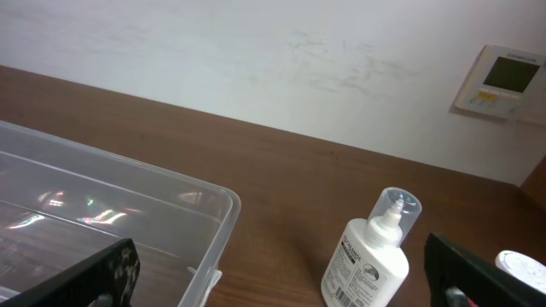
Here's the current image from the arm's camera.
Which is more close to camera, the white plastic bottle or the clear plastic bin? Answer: The white plastic bottle.
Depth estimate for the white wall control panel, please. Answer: 54.4 centimetres.
